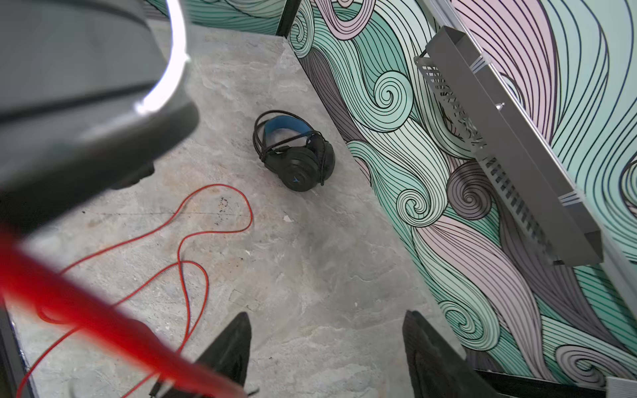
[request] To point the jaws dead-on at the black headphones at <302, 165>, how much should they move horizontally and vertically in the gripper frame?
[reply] 4.9 cm left, 7.6 cm down
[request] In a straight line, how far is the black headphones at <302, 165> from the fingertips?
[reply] 41.2 cm
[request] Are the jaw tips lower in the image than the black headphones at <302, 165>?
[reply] yes
